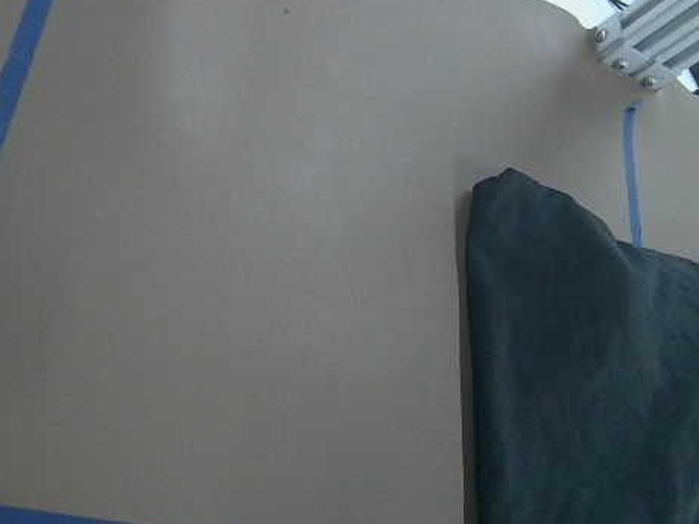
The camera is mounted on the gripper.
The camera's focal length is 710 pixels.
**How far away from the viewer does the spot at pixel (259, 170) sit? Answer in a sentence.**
The spot at pixel (259, 170) is at a depth of 35.7 centimeters.

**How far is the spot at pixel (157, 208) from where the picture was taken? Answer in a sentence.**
The spot at pixel (157, 208) sits 32.1 centimeters from the camera.

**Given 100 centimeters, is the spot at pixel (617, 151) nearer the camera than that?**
Yes

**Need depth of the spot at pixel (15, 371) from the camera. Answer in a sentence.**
Relative to the camera, the spot at pixel (15, 371) sits at a depth of 26.6 centimeters.

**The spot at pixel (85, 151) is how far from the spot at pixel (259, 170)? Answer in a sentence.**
A string stretched from the spot at pixel (259, 170) to the spot at pixel (85, 151) would measure 8.5 centimeters.

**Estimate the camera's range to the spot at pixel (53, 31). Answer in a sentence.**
The distance between the lens and the spot at pixel (53, 31) is 32.5 centimeters.

